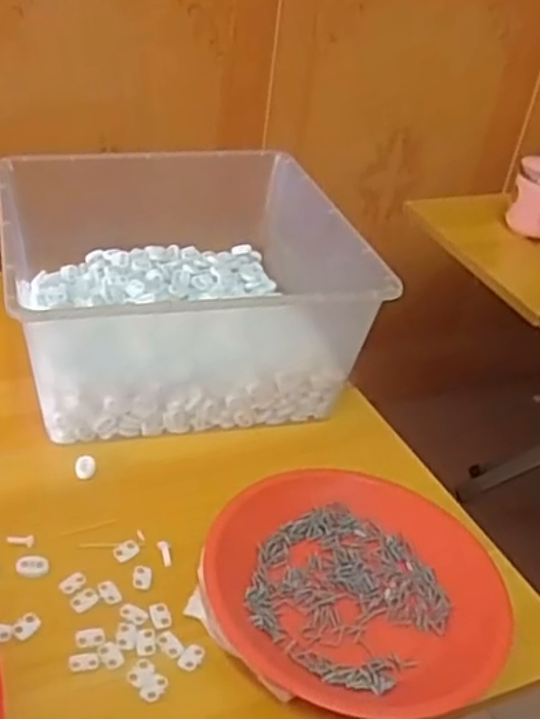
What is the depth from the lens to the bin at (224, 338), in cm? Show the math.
Opposite edges: (3, 290), (403, 290)
Real size across the view ≈ 36.6 cm
Apparent size = 403 - 3 = 400 px
Focal length ≈ 770 px
Distance from the camera = focal length · real size / apparent size = 770 · 36.6 / 400 = 70.5 cm
